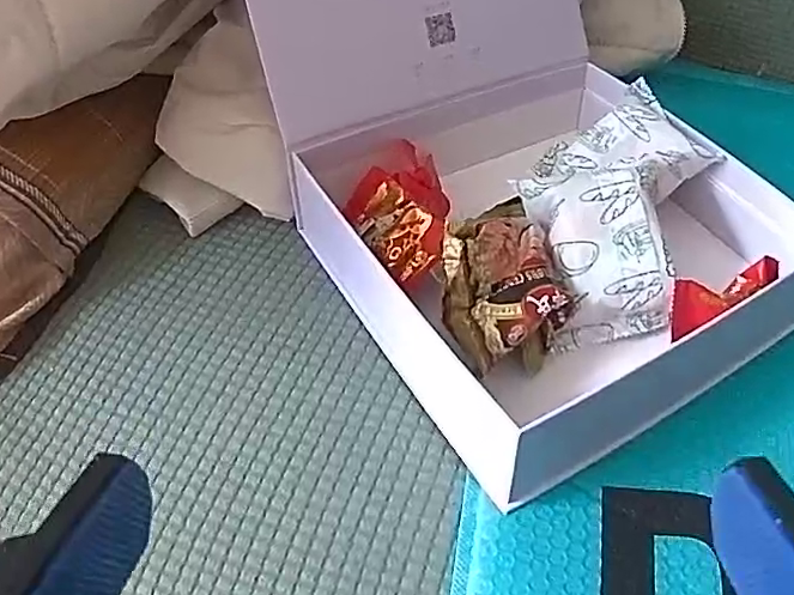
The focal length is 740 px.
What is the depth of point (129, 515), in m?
0.10
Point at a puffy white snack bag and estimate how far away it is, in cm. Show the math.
Position in the image: (600, 222)
Endpoints: (585, 172), (617, 340)
Apparent size = sqrt((617 - 585)**2 + (340 - 172)**2) = 171 px
True size ~ 8.8 cm
Distance = focal length * true size / apparent size = 740 * 8.8 / 171 = 38.1 cm
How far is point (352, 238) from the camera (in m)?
0.35
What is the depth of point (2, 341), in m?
0.35
